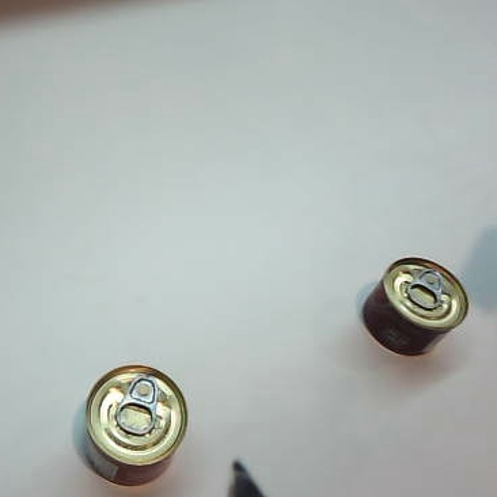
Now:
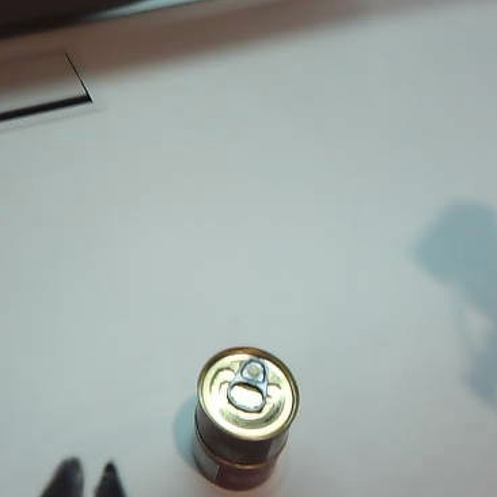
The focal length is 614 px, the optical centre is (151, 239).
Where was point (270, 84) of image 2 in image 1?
[171, 42]
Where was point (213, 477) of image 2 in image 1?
[110, 475]
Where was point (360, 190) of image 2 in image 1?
[263, 157]
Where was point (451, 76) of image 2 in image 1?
[352, 39]
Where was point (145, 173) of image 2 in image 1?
[35, 137]
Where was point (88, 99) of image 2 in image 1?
out of view
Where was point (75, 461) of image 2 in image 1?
out of view
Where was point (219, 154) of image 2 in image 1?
[116, 117]
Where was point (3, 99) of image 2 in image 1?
out of view
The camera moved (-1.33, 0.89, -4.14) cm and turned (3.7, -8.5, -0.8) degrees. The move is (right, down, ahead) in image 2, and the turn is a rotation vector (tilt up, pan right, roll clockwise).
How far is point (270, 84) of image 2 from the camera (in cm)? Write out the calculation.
In image 1: (171, 42)
Lens distortion: small
With the camera's turn undone = (171, 42) rotated by (-3.7, 8.5, 0.8) degrees = (265, 83)
Shift in x = 265 - 270 = -5 px, too small to triangulate
Depth by eye: about 64.8 cm
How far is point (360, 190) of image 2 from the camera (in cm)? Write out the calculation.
In image 1: (263, 157)
Lens distortion: small
With the camera's turn undone = (263, 157) rotated by (-3.7, 8.5, 0.8) degrees = (360, 197)
Shift in y = 197 - 190 = 7 px, too small to triangulate
Depth by eye: about 54.6 cm
